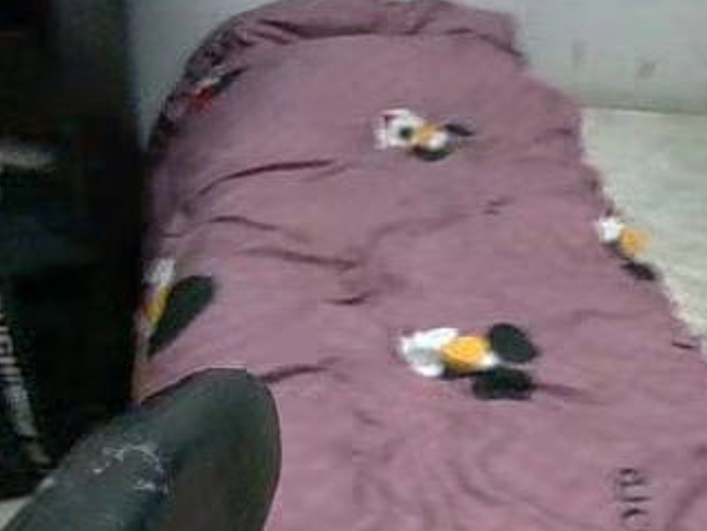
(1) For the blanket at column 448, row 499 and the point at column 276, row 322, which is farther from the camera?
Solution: The point at column 276, row 322
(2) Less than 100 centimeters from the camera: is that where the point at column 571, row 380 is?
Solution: Yes
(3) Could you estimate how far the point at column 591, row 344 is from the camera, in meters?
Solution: 0.798 meters
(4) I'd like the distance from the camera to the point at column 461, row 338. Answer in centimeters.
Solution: 79.5 centimeters
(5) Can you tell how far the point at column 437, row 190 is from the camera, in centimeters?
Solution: 104.8 centimeters
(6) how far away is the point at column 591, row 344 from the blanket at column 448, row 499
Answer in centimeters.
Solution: 24.9 centimeters
